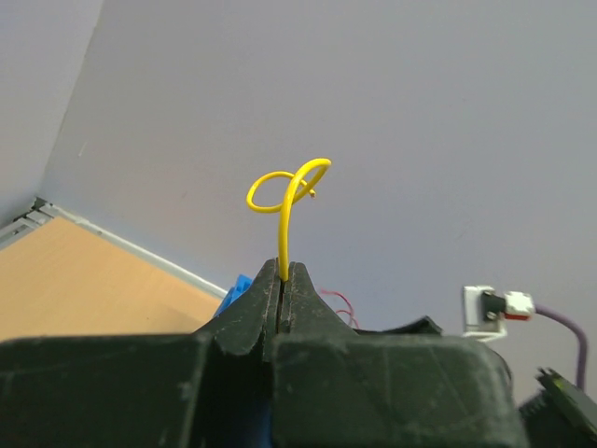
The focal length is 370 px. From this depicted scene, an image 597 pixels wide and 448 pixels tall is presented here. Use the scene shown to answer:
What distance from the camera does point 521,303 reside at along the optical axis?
11.41 inches

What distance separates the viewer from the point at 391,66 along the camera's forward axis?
523 mm

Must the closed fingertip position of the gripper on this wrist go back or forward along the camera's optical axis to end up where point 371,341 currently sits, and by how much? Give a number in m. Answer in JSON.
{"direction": "back", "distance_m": 0.115}

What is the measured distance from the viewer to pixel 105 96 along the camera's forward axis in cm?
54.9

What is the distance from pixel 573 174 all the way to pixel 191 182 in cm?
61.9

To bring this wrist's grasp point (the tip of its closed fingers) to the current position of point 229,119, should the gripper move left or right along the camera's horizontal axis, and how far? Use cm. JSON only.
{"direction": "left", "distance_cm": 10.5}

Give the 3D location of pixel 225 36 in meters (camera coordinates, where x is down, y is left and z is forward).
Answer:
(-0.271, 0.107, 0.511)

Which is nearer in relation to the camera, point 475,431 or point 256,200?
point 475,431

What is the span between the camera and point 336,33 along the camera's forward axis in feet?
1.658

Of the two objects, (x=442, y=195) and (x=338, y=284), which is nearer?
(x=442, y=195)

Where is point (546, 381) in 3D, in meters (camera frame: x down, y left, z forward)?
(0.103, -0.166, 0.245)

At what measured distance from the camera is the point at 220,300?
662 mm

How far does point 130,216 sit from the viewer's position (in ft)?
2.078

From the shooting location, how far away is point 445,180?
592mm

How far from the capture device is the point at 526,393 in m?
0.779

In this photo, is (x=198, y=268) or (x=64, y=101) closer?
(x=64, y=101)

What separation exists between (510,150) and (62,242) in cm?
70.8

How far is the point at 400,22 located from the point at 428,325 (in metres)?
0.417

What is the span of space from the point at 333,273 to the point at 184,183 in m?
0.306

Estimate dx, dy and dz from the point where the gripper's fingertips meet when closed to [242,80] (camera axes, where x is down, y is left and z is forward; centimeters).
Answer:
(-23.5, 8.1, 38.6)

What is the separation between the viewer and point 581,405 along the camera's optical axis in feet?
0.728

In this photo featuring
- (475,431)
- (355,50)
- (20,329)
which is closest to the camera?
(475,431)

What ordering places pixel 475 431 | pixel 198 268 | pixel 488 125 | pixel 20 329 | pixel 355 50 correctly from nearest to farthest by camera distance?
pixel 475 431
pixel 20 329
pixel 355 50
pixel 488 125
pixel 198 268

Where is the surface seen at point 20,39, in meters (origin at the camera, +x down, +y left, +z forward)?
(-0.206, 0.306, 0.394)

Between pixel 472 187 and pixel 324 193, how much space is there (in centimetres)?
24.3

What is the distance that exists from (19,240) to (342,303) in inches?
20.81

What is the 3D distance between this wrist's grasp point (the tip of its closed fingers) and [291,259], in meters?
0.512
